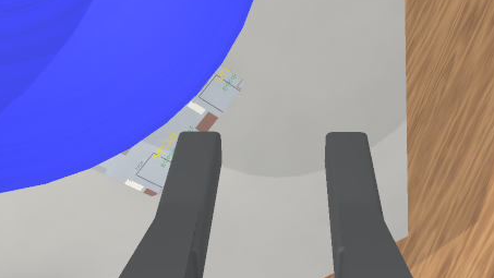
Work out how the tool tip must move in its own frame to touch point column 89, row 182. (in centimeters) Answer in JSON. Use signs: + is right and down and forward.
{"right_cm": -10.7, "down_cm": 13.3, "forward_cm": 16.0}
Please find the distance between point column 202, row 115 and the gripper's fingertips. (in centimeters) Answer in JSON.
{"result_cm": 22.4}
